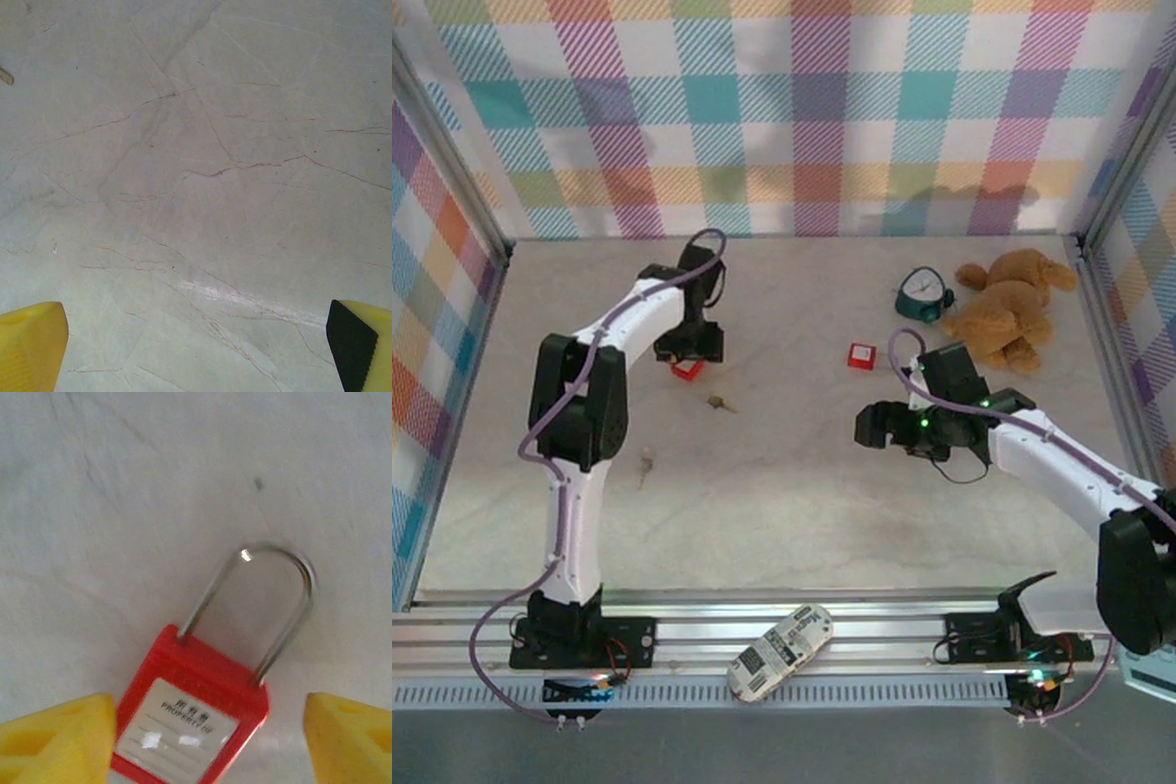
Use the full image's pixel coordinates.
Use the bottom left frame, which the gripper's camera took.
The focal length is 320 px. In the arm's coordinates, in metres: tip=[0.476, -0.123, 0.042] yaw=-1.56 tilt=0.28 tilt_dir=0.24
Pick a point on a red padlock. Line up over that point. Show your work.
Red padlock: pixel (189, 715)
Where the gripper would land: (210, 702)
Error right in the image ≈ -0.006 m
Error up in the image ≈ -0.005 m
Image right, in the arm's axes = (cos(yaw), sin(yaw)) = (cos(-1.56), sin(-1.56)) = (0.011, -1.000)
Image up, in the arm's axes = (-sin(yaw), cos(yaw)) = (1.000, 0.011)
Move = error right × image right + error up × image up = -0.006 × (0.011, -1.000) + (-0.005) × (1.000, 0.011) = (-0.005, 0.006) m
New position = tip + move = (0.476, -0.123) + (-0.005, 0.006) = (0.471, -0.117) m
Distance to move = √((-0.005)² + 0.006²) = 0.008 m
Lined up already (within 0.02 m)? 0.008 < 0.02, so yes
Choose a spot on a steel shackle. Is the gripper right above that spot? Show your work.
Steel shackle: pixel (282, 601)
Where the gripper would land: (210, 702)
Error right in the image ≈ 0.022 m
Error up in the image ≈ 0.029 m
Image right, in the arm's axes = (cos(yaw), sin(yaw)) = (cos(-1.56), sin(-1.56)) = (0.011, -1.000)
Image up, in the arm's axes = (-sin(yaw), cos(yaw)) = (1.000, 0.011)
Move = error right × image right + error up × image up = 0.022 × (0.011, -1.000) + 0.029 × (1.000, 0.011) = (0.029, -0.022) m
New position = tip + move = (0.476, -0.123) + (0.029, -0.022) = (0.505, -0.145) m
Distance to move = √(0.029² + (-0.022)²) = 0.036 m
Lined up (within 0.02 m)? 0.036 ≥ 0.02, so no
